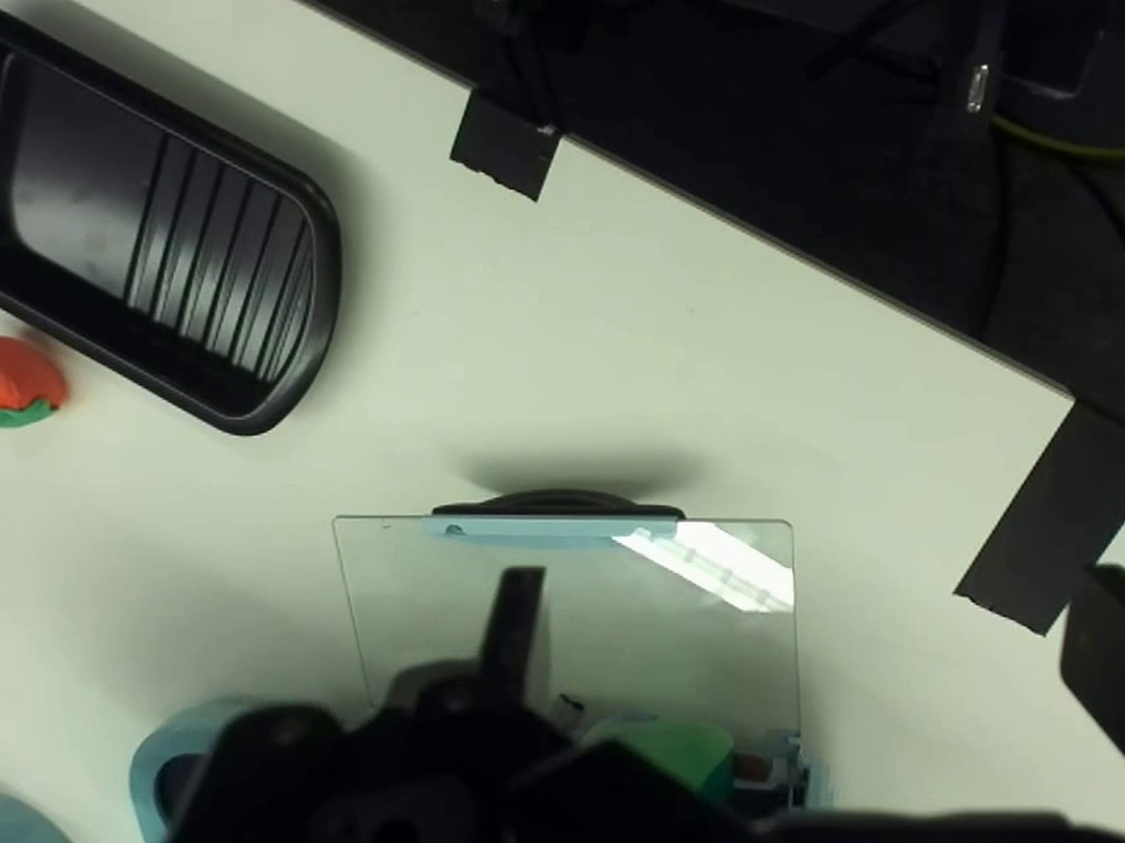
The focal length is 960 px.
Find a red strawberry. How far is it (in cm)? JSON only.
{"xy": [11, 382], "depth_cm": 56.3}
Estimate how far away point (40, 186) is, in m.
0.546
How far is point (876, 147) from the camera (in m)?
1.185
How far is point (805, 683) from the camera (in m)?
0.536
